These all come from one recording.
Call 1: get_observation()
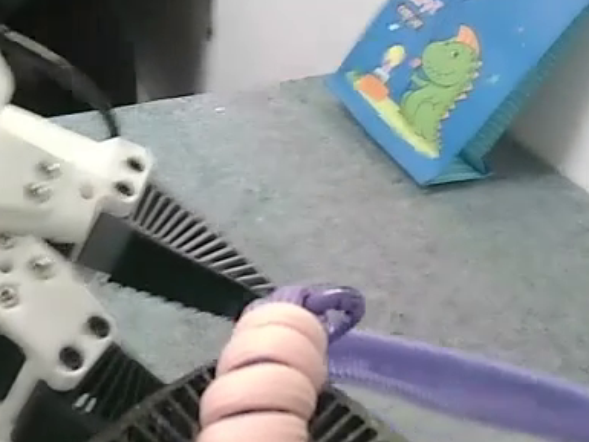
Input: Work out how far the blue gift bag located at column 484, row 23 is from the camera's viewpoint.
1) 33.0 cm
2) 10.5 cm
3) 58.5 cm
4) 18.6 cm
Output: 3)
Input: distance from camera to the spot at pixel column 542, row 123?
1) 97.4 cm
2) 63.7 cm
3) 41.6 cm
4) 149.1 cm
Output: 2)
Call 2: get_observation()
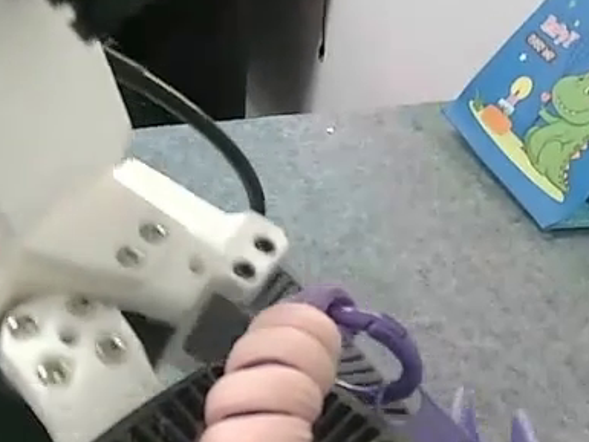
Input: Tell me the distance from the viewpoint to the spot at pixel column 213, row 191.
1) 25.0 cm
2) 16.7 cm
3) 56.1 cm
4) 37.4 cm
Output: 3)
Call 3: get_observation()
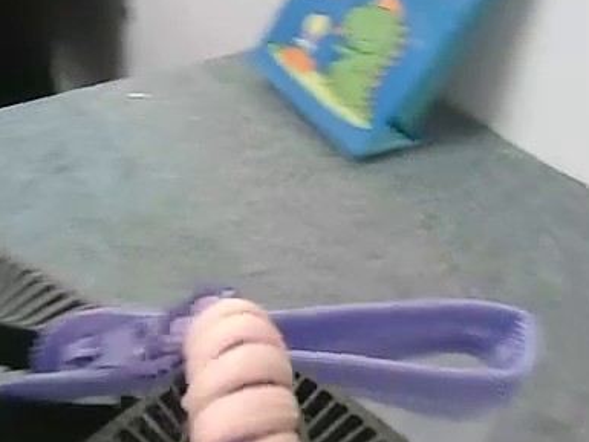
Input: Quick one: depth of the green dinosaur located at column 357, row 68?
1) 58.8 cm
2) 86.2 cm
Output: 1)
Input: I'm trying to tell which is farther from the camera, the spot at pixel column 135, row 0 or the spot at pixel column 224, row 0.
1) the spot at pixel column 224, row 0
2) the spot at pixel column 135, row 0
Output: 2)
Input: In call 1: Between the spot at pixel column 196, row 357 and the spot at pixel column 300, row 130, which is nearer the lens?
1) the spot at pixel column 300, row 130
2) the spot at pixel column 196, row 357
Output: 2)
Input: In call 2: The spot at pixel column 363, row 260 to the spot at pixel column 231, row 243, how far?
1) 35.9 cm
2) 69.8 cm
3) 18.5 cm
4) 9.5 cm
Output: 1)
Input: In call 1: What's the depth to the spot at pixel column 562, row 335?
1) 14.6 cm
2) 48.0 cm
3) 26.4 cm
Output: 2)
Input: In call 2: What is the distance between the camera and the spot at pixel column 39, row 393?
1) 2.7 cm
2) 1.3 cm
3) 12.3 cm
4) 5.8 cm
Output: 3)
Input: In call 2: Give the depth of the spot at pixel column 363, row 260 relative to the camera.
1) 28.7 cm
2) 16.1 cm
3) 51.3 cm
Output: 3)
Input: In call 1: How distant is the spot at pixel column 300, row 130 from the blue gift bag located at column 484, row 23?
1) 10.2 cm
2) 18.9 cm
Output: 2)
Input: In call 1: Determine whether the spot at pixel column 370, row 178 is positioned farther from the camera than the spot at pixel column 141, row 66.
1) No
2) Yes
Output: 1)
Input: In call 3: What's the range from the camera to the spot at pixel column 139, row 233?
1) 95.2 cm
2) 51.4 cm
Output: 2)
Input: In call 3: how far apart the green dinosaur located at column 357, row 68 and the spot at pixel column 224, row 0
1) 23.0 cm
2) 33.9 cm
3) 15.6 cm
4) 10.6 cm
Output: 2)
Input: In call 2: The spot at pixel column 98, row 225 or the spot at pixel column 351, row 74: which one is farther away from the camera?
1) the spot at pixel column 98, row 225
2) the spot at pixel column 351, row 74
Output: 2)
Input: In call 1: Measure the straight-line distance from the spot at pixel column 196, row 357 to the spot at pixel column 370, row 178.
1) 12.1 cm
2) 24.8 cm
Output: 2)
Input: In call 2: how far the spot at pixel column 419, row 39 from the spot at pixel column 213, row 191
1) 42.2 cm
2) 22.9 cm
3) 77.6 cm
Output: 1)
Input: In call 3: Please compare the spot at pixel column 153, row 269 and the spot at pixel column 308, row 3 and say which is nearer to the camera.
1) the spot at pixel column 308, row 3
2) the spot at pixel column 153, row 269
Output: 2)
